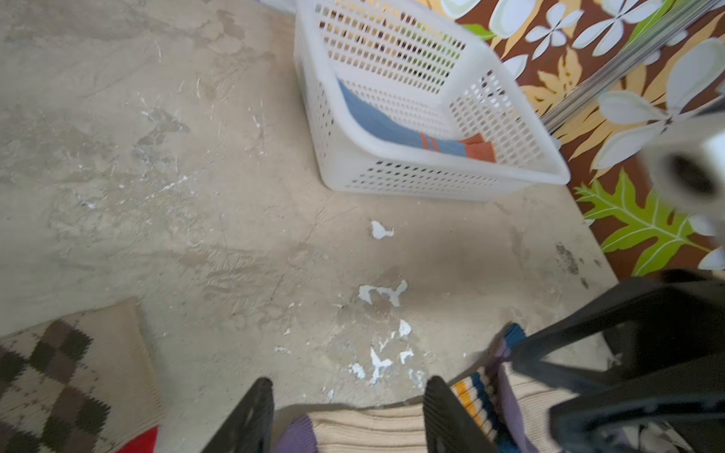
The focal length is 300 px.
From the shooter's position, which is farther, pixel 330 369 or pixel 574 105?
pixel 574 105

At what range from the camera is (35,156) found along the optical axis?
196 mm

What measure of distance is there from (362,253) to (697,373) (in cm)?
22.7

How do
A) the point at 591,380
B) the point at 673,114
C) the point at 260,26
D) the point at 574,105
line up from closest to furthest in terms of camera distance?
the point at 591,380
the point at 260,26
the point at 673,114
the point at 574,105

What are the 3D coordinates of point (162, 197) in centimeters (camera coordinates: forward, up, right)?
(22.6, 2.1, -15.5)

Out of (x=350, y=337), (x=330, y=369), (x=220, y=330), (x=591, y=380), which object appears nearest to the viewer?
(x=591, y=380)

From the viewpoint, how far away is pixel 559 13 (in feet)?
1.835

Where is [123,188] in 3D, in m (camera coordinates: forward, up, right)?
(0.215, 0.026, -0.177)

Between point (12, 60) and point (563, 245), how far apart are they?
710 mm

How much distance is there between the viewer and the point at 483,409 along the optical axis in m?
0.279

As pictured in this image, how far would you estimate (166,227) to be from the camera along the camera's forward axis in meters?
0.217

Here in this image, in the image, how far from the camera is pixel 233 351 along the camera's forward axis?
20.4 cm

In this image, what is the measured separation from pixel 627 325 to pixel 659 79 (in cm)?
73.7

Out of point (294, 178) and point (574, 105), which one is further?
point (574, 105)

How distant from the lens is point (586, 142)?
2.379ft

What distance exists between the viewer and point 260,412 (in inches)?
3.17

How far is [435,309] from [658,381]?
0.690 ft

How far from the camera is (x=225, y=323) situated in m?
0.209

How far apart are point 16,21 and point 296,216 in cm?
26.4

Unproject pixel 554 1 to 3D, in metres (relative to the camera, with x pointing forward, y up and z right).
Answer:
(0.538, 0.372, 0.339)

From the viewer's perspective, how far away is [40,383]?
0.482 feet

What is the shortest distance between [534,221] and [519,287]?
164 mm

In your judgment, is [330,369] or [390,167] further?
[390,167]
